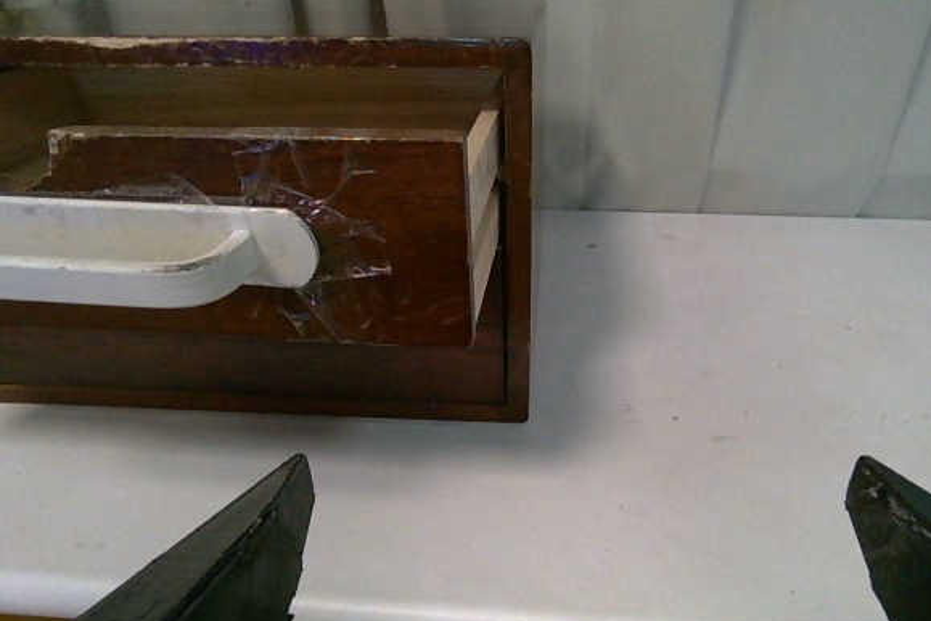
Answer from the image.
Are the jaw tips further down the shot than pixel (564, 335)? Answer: Yes
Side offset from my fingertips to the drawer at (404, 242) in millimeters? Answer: Left by 46 mm
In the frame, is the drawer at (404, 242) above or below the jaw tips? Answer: Above
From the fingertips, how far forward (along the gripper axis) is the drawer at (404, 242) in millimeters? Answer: 126 mm
